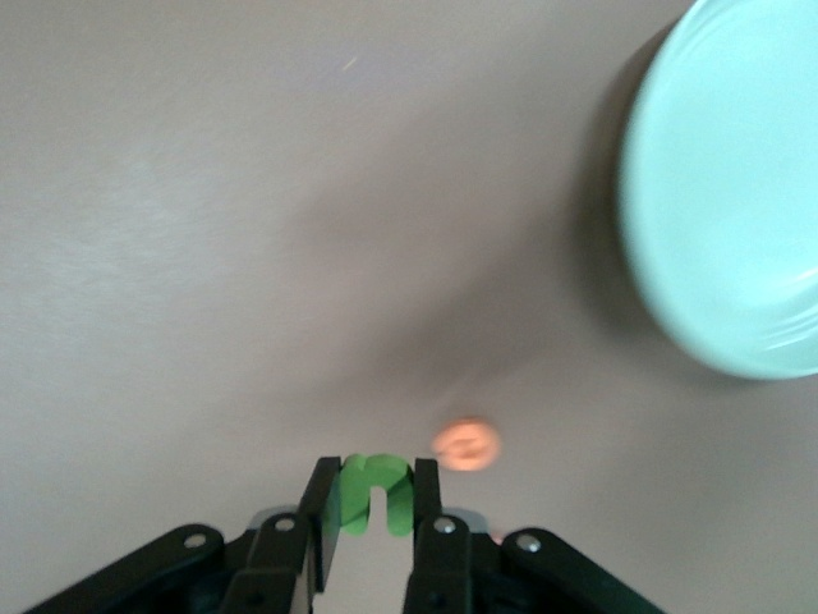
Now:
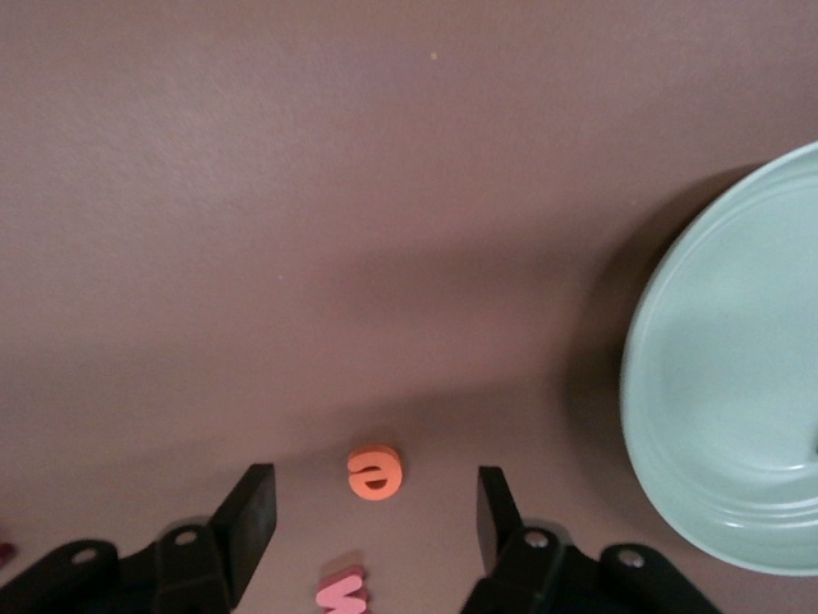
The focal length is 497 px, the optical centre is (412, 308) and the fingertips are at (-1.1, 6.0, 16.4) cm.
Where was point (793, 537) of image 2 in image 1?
out of view
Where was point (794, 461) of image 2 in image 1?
[805, 267]
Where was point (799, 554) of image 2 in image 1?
out of view
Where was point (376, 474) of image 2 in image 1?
[463, 446]
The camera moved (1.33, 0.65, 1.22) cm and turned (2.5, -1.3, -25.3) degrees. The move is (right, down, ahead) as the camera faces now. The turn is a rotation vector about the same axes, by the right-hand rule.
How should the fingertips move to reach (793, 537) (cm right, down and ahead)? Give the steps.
Match in image 1: out of view, so can't triangulate
Depth: about 23.9 cm
Right of the camera: about 18.6 cm
Down from the camera: about 11.1 cm
Offset = (right, down, depth) - fingertips = (18.6, 11.1, 23.9) - (-1.1, 6.0, 16.4) = (19.7, 5.1, 7.5) cm
Would the fingertips close on that exact spot? no
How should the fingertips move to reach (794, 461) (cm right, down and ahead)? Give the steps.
Match in image 1: (805, 267)
Lens distortion: small
With the camera's turn undone = (805, 267) rotated by (-2.5, 1.3, 25.3) degrees = (800, 466)
Disparity in x = 800 - 794 = 6 px, too small to triangulate
Depth: about 24.1 cm
Right of the camera: about 18.8 cm
Down from the camera: about 7.5 cm
Offset = (right, down, depth) - fingertips = (18.8, 7.5, 24.1) - (-1.1, 6.0, 16.4) = (19.9, 1.5, 7.7) cm
Would the fingertips close on that exact spot? no
